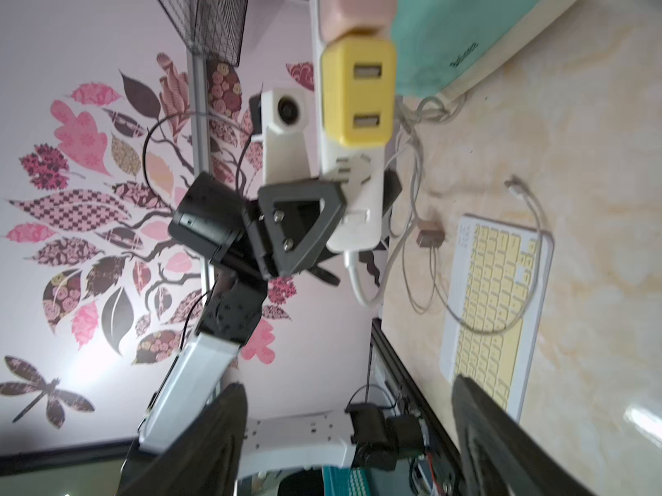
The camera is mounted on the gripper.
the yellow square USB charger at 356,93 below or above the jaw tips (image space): above
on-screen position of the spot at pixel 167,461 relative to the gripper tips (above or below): below
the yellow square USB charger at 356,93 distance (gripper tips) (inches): 4.4
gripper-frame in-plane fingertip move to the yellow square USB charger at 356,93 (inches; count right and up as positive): (0.1, 3.4)
